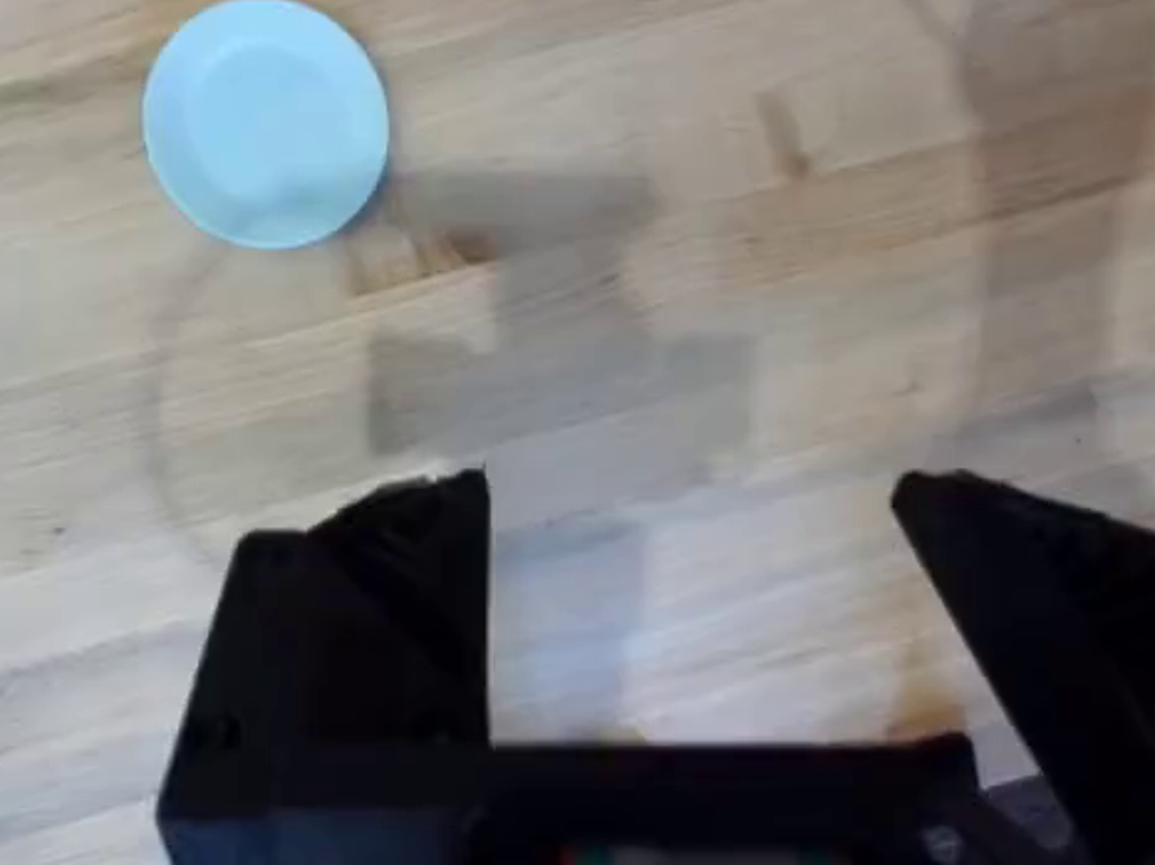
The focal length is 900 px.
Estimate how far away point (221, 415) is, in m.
0.456
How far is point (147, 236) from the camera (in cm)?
44.0
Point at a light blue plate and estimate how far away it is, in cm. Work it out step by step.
Location: (266, 120)
Endpoints: (144, 122), (387, 122)
Size in the image = 387 - 144 = 243 px
Actual size ≈ 11.4 cm
Depth = focal length * actual size / size in the image = 900 * 11.4 / 243 = 42.2 cm
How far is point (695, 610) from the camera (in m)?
0.488
